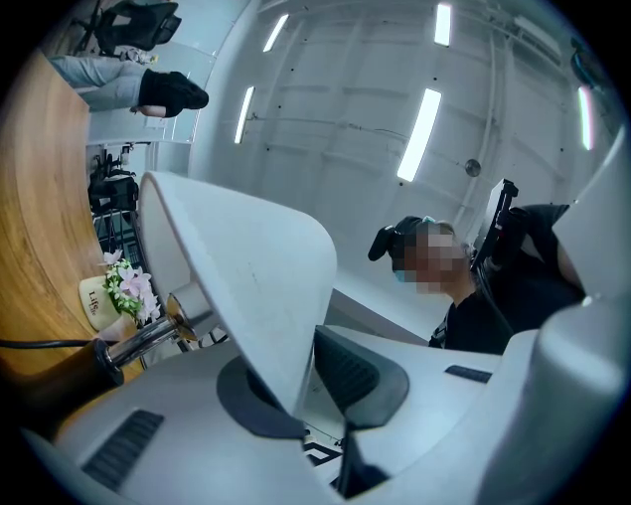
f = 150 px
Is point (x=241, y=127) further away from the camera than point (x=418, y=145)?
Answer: Yes.
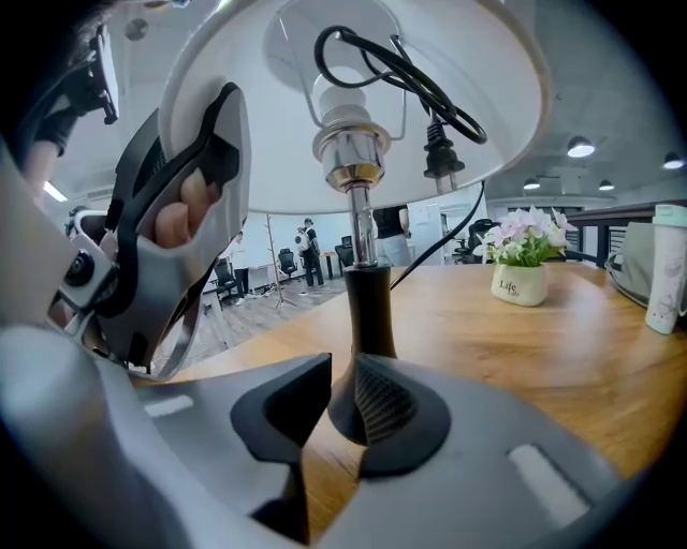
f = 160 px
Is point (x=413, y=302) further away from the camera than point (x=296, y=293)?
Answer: No.
